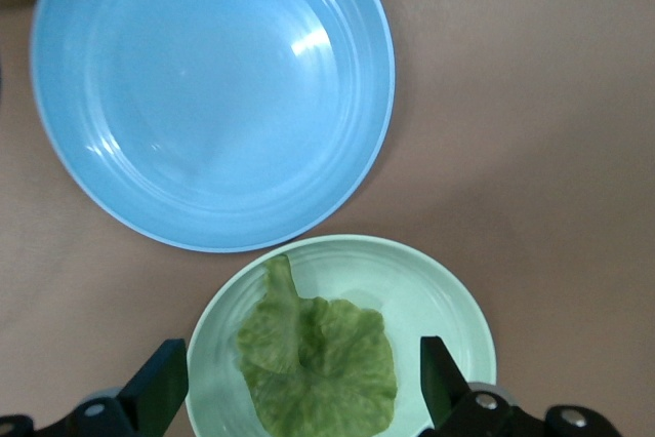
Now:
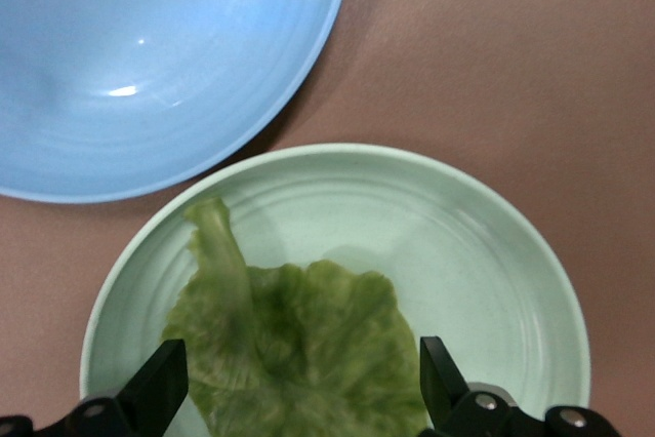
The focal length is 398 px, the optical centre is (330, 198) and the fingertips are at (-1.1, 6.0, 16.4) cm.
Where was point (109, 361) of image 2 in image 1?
[201, 347]
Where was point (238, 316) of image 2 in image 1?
[290, 327]
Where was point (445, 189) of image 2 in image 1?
[422, 265]
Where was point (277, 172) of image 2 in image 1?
[322, 244]
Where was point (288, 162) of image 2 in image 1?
[331, 241]
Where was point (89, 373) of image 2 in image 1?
[192, 354]
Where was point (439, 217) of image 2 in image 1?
[416, 279]
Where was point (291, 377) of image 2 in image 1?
[312, 368]
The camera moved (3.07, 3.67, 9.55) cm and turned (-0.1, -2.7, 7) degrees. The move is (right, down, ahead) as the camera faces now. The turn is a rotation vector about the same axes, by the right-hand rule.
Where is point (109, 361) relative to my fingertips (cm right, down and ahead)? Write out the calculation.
Same point in image 1: (201, 347)
Lens distortion: small
Without the rotation = (201, 347) rotated by (0.1, 2.7, -7) degrees = (240, 358)
Disparity in x = 240 - 109 = 131 px
Pixels from centre = 240 - 330 = -90 px
Depth = (focal length * move right - pixels from centre * move ahead) / disparity = (398 * 3.07 - (-90) * 9.55) / 131 = (1221.86 - (-859.5)) / 131 = 2081.36 / 131 = 15.9 cm
Right of the camera: about -9.0 cm
Down from the camera: about 6.6 cm
Offset = (right, down, depth) - fingertips = (-9.0, 6.6, 15.9) - (-1.1, 6.0, 16.4) = (-7.9, 0.6, -0.5) cm
Between the fingers? no
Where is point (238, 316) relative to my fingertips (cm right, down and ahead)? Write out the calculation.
Same point in image 1: (290, 327)
Lens distortion: small
Without the rotation = (290, 327) rotated by (0.1, 2.7, -7) degrees = (325, 329)
Disparity in x = 325 - 238 = 87 px
Pixels from centre = 325 - 330 = -5 px
Depth = (focal length * move right - pixels from centre * move ahead) / disparity = (398 * 3.07 - (-5) * 9.55) / 87 = (1221.86 - (-47.75)) / 87 = 1269.61 / 87 = 14.6 cm
Right of the camera = (x - centre x) * depth / focal length = (238 - 330) * 14.6 / 398 = -3.4 cm
Down from the camera = (y - centre y) * depth / focal length = (316 - 198) * 14.6 / 398 = 4.3 cm
Offset = (right, down, depth) - fingertips = (-3.4, 4.3, 14.6) - (-1.1, 6.0, 16.4) = (-2.3, -1.7, -1.8) cm
Between the fingers? no
